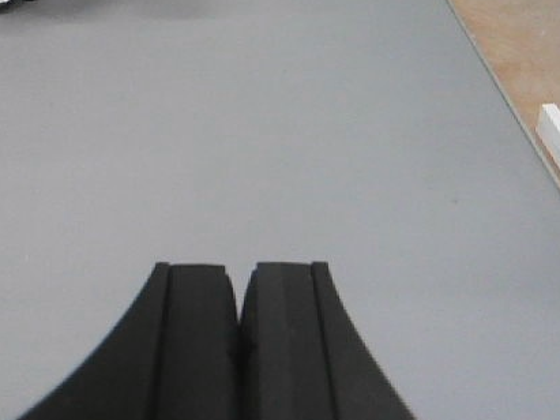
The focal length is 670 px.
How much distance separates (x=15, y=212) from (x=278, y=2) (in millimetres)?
1210

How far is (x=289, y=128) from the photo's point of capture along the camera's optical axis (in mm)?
1699

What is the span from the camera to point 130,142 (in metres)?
1.677

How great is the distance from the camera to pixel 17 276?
4.394ft

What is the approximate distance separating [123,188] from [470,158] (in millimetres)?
802

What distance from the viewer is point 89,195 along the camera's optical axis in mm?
1524

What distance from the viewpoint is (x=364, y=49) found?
1.991m

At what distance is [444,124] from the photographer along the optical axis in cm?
169.3

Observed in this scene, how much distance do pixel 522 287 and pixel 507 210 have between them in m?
0.212

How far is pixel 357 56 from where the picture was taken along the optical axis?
1.964 meters

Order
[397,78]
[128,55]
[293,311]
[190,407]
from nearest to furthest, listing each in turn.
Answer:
[190,407] < [293,311] < [397,78] < [128,55]

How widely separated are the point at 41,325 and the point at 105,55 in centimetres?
104.5

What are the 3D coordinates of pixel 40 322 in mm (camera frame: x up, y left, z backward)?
(-205, 439, -1252)

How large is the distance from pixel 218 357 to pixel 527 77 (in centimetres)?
187.4

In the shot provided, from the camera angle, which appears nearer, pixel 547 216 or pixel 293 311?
pixel 293 311

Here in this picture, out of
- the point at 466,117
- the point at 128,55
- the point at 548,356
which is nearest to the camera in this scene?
the point at 548,356

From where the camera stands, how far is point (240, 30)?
6.941 ft

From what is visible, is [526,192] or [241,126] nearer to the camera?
[526,192]

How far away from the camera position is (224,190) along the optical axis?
1.526 meters

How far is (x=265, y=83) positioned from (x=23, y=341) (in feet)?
3.164

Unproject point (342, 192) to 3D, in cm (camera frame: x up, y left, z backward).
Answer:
(3.8, -13.8, -150.7)

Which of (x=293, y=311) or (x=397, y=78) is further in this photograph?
(x=397, y=78)

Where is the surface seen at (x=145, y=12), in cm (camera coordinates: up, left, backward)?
(67.2, 46.1, -224.5)
